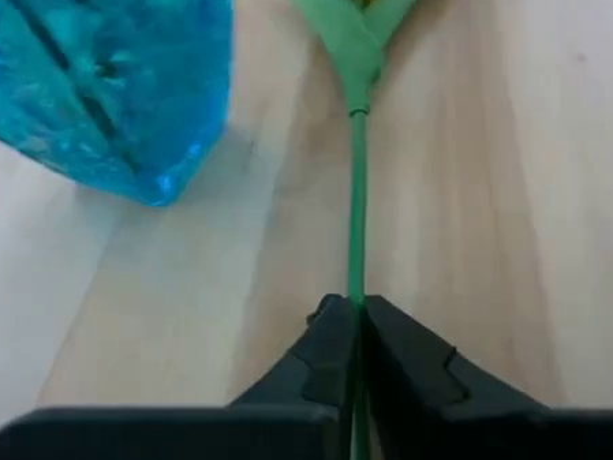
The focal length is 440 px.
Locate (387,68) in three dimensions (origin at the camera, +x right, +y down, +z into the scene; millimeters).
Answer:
(29, -57, 157)

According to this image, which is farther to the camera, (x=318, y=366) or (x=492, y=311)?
(x=492, y=311)

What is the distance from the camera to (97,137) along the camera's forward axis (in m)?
0.104

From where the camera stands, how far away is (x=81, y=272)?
0.405ft

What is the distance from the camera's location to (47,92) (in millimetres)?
90

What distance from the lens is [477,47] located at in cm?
15.9

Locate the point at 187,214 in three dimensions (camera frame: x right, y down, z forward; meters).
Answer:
(-0.035, -0.004, 0.131)

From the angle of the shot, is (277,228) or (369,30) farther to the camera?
(369,30)

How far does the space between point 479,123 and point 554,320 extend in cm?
6.6

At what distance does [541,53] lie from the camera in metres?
0.155

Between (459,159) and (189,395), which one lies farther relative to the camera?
(459,159)

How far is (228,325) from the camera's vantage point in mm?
112

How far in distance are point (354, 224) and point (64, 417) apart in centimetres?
9.4

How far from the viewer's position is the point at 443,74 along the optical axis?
15.3 centimetres

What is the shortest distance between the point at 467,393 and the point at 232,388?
61mm

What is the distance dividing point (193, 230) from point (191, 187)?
0.015 m

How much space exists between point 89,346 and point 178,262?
30mm

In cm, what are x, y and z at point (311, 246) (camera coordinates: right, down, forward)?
(0.2, 0.5, 12.2)

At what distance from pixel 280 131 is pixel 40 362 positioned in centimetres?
9.4

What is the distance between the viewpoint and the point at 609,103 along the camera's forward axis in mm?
142

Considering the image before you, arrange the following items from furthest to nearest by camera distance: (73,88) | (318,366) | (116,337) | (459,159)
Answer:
(459,159), (116,337), (73,88), (318,366)

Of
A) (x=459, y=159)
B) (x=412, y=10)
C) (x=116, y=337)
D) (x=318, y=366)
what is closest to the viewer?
(x=318, y=366)

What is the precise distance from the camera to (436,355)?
0.072m
